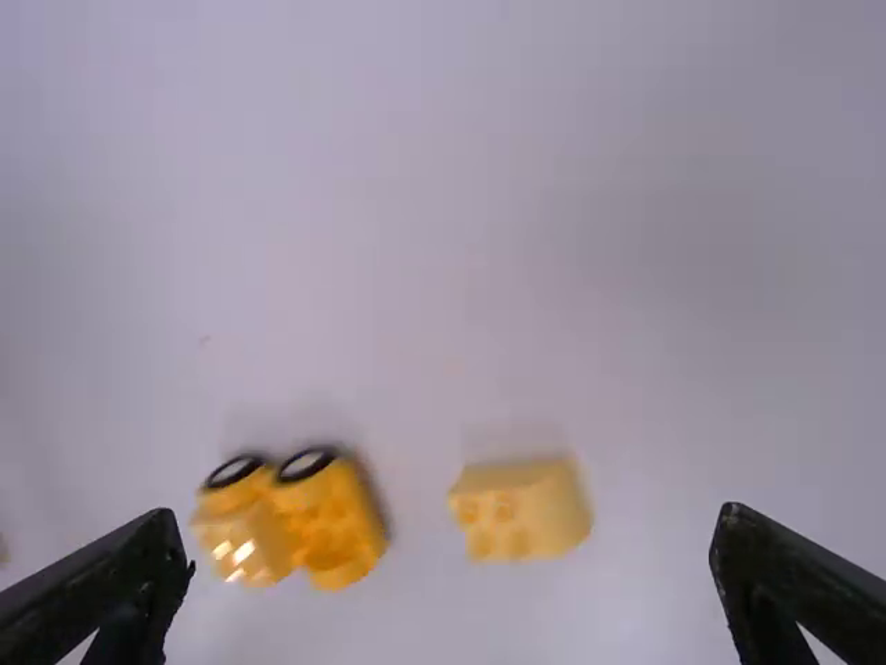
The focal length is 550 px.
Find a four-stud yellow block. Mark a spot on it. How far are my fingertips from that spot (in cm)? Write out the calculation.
Where the fingertips would meet: pixel (448, 538), depth ≈ 9.5 cm
Four-stud yellow block: pixel (521, 511), depth ≈ 19.9 cm
Ahead = object depth - fingertip depth = 19.9 - 9.5 = 10.4 cm
Right of the fingertips ≈ 2.7 cm
Down from the fingertips ≈ 2.9 cm
Straight-line distance = sqrt(ahead^2 + right^2 + down^2) = sqrt(10.4^2 + 2.7^2 + 2.9^2) = 11.1 cm
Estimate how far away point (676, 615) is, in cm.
21.4
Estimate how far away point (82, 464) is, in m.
0.353
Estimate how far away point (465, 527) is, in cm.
21.4
